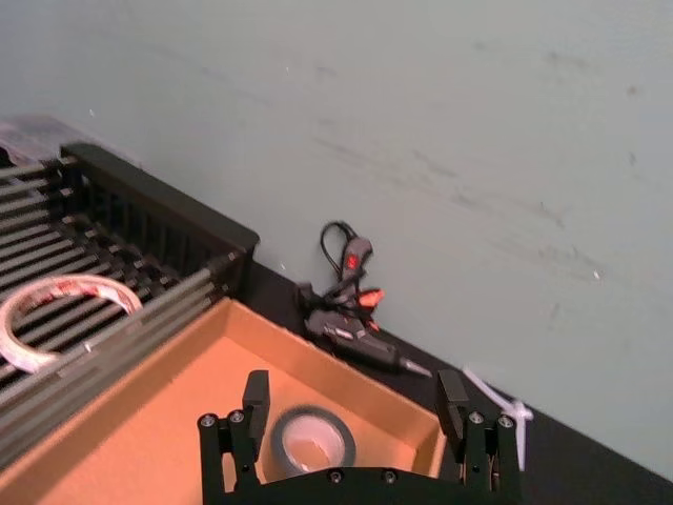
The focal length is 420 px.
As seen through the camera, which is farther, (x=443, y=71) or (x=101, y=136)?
(x=101, y=136)

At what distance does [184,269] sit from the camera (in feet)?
1.231

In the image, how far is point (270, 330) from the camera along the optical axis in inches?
13.35

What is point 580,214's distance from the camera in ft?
1.034

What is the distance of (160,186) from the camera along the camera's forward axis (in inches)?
14.65

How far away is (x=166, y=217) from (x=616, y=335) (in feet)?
1.280

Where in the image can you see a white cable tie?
[500, 399]

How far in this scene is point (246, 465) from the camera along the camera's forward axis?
142 millimetres

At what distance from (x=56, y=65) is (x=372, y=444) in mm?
551

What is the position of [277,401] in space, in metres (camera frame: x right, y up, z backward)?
(-0.049, -0.112, -0.323)

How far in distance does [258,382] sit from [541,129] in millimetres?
270

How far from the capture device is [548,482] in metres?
0.336

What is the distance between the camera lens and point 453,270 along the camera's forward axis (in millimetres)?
375

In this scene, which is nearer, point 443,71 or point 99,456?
point 99,456

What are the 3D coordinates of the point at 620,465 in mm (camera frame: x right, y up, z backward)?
(257, -189, -374)

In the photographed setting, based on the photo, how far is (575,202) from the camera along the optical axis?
1.028ft

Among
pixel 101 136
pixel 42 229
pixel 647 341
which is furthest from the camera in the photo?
pixel 101 136

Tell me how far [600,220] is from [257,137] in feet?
1.016
